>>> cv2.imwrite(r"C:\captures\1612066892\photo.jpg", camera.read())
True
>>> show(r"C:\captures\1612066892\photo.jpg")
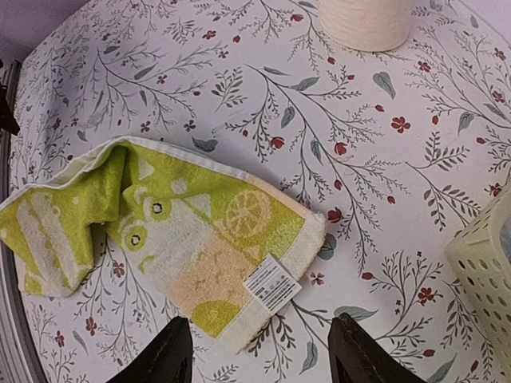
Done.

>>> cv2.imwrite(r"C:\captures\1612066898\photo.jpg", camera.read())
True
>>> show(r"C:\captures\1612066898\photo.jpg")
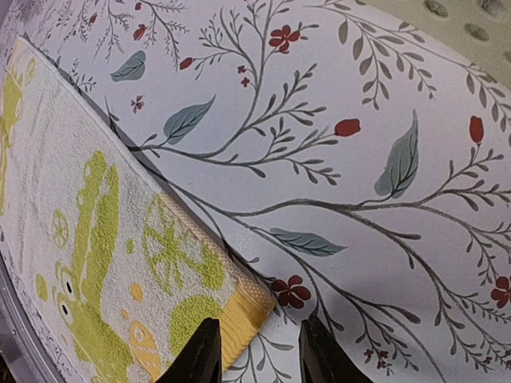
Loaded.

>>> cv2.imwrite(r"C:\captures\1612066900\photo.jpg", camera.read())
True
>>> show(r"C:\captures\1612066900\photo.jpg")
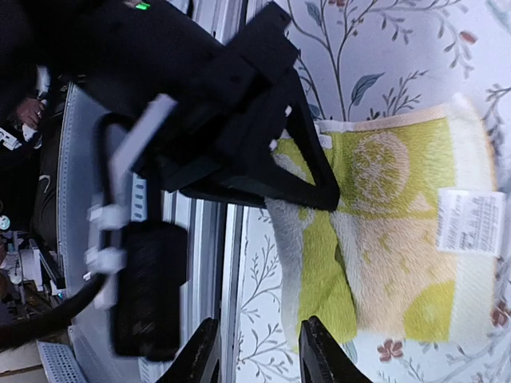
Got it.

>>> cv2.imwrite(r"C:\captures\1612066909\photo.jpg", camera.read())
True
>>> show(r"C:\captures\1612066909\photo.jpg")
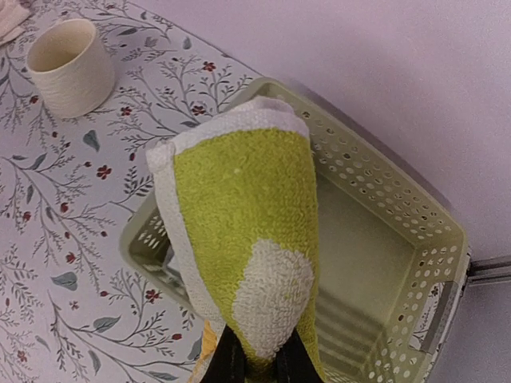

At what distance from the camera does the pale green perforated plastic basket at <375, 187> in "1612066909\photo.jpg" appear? I'd say 28.7 cm.
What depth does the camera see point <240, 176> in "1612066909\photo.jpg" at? The depth is 7.3 cm.
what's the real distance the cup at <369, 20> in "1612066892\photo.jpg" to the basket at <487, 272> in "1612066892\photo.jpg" They're about 21.8 cm apart.
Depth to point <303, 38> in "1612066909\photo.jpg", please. Point <303, 38> in "1612066909\photo.jpg" sits about 27.0 cm away.
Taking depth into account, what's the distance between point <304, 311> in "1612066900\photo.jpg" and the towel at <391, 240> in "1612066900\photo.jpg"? The distance is about 6.9 cm.
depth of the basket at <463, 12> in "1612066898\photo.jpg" The camera is 5.1 cm from the basket at <463, 12> in "1612066898\photo.jpg".
